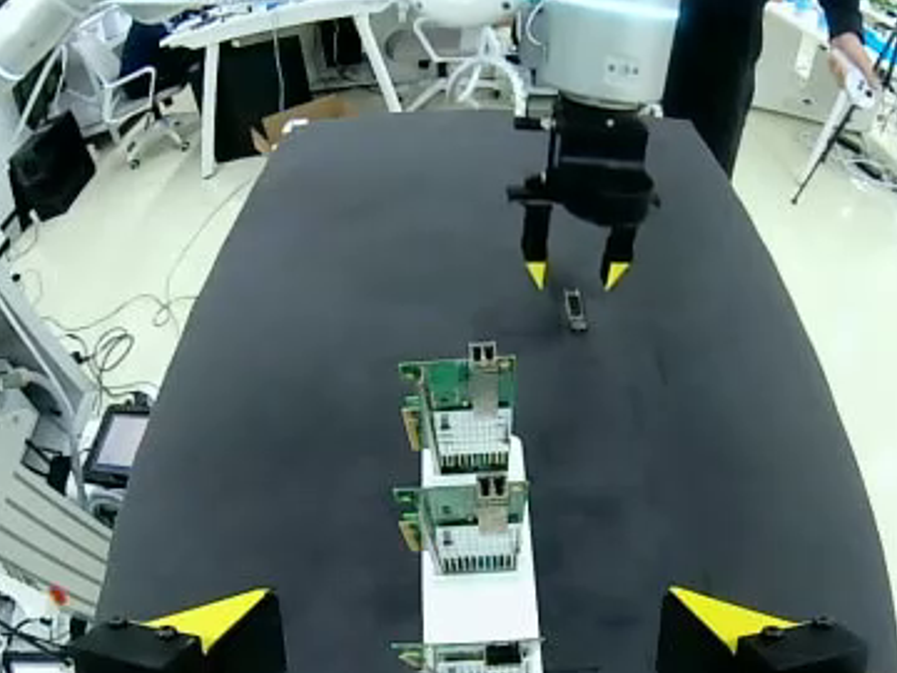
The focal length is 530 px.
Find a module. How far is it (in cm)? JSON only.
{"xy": [459, 400], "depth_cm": 31.5}
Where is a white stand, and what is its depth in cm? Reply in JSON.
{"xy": [477, 606], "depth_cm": 35.3}
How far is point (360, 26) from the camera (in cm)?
162.5
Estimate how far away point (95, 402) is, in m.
1.384
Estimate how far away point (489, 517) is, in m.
0.266
